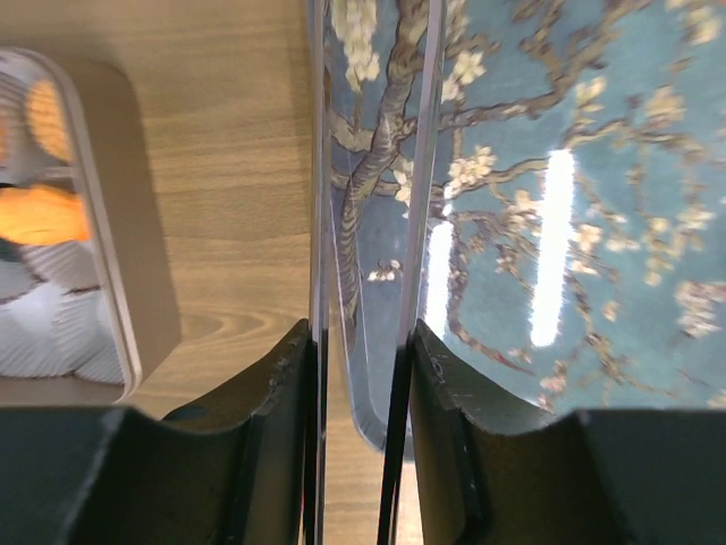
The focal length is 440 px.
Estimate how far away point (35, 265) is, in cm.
25.3
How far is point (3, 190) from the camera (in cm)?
22.9
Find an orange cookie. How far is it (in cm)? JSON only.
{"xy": [47, 124], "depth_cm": 23.4}
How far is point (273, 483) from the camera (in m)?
0.082
